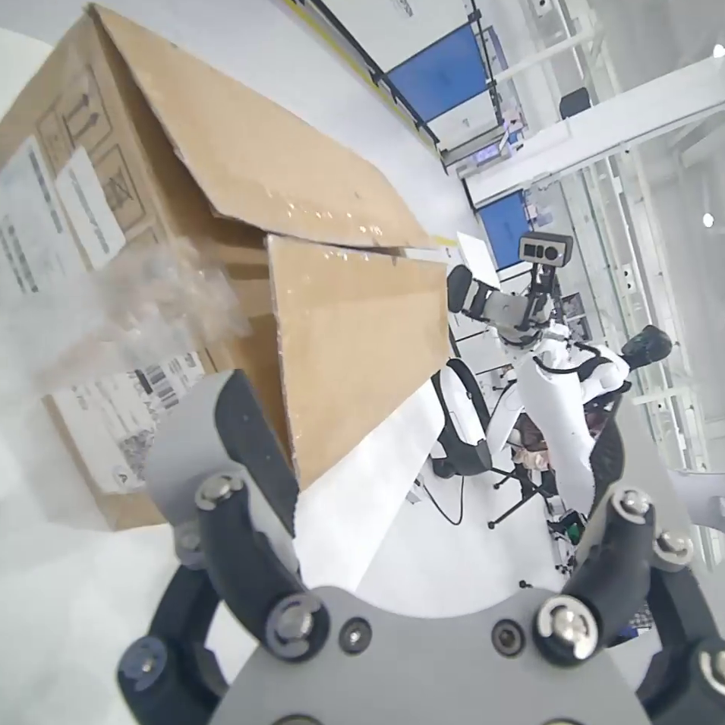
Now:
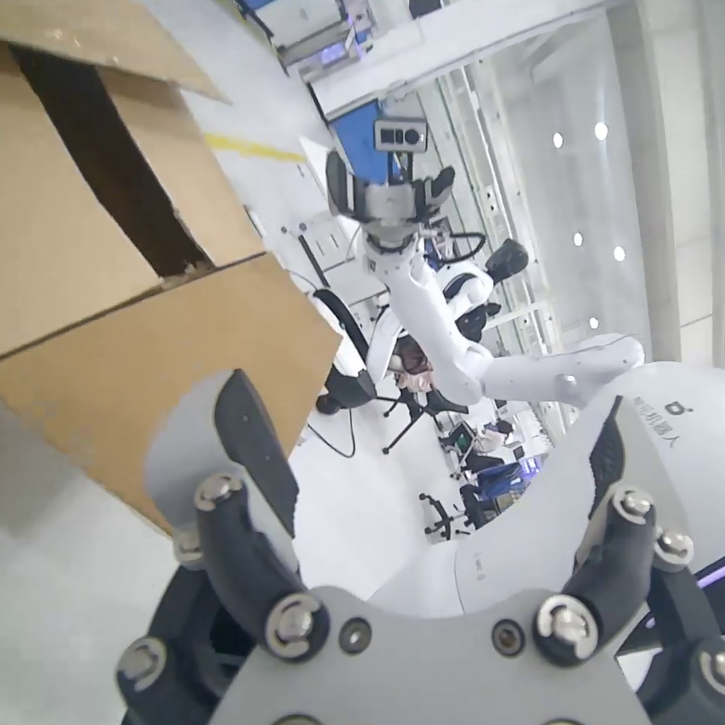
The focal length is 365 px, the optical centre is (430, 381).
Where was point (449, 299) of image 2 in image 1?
[580, 381]
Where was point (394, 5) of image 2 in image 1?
[545, 108]
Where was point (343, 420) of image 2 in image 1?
[455, 486]
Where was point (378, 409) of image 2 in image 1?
[490, 480]
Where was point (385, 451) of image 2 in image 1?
[491, 525]
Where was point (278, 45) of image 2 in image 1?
[442, 149]
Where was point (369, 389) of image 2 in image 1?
[485, 459]
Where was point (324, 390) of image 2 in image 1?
[442, 452]
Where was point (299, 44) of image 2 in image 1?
[459, 147]
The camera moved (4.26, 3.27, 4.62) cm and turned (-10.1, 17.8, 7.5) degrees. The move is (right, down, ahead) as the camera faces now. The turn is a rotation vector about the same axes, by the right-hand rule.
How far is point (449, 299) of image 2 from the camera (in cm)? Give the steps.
In image 1: (580, 381)
Lens distortion: small
With the camera's turn undone = (580, 381) rotated by (10.1, -17.8, -7.5) degrees = (455, 307)
Shift in y = 307 - 299 = 8 px, too small to triangulate
Depth: about 194.8 cm
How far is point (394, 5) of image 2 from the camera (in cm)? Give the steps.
In image 1: (545, 108)
Lens distortion: too large to triangulate
Depth: about 438.7 cm
